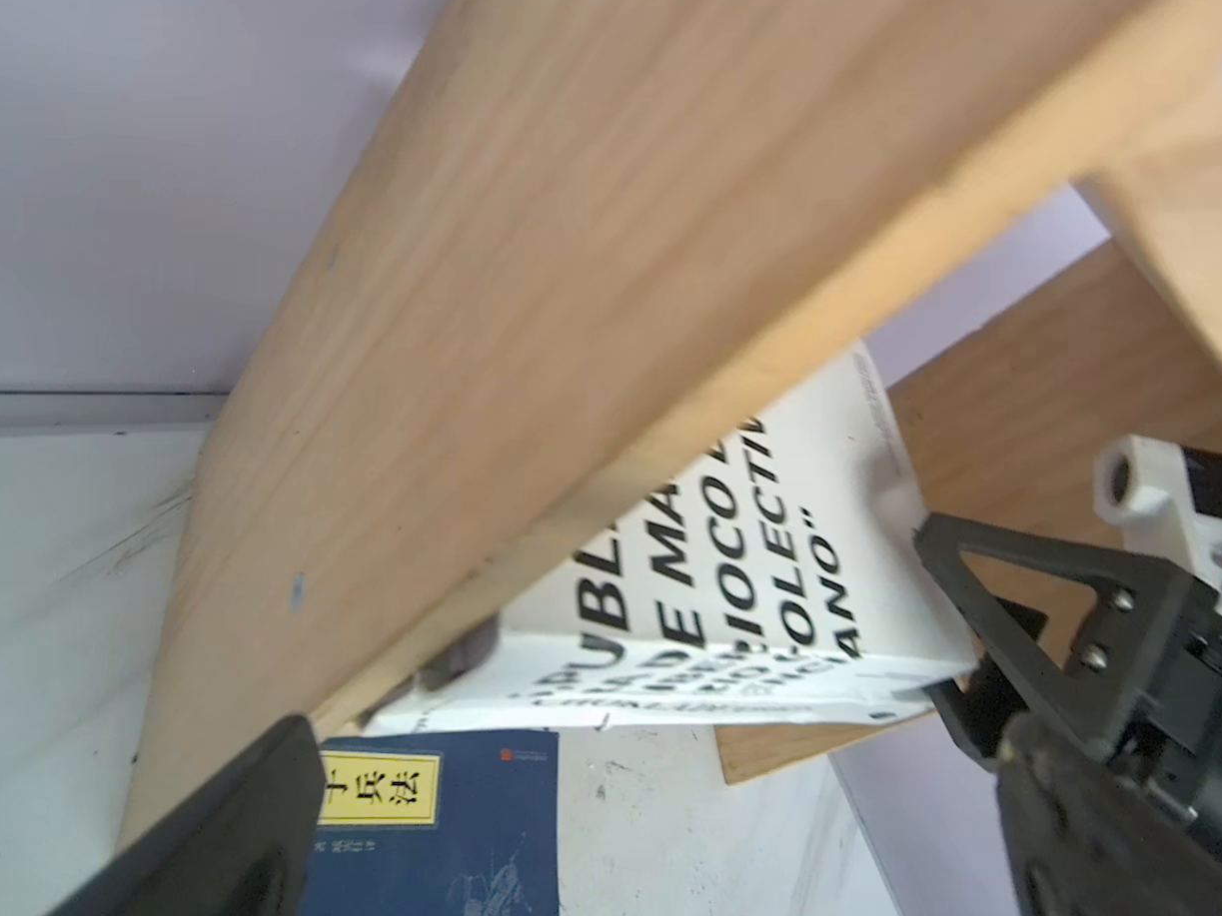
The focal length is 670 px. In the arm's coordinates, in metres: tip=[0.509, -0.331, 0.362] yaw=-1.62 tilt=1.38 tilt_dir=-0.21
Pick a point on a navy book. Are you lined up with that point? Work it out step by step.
Navy book: pixel (435, 853)
Spot straight below the gripper: below the image
Gap right in the image ≈ 0.105 m
Gap up in the image ≈ 0.075 m
Image right, in the arm's axes = (cos(yaw), sin(yaw)) = (cos(-1.62), sin(-1.62)) = (-0.049, -0.999)
Image up, in the arm's axes = (-sin(yaw), cos(yaw)) = (0.999, -0.049)
Move = gap right · image right + gap up · image up = 0.105 · (-0.049, -0.999) + 0.075 · (0.999, -0.049) = (0.070, -0.109) m
New position = tip + move = (0.509, -0.331) + (0.070, -0.109) = (0.579, -0.440) m
Distance to move = √(0.070² + (-0.109)²) = 0.130 m
Lined up (within 0.02 m)? 0.130 ≥ 0.02, so no
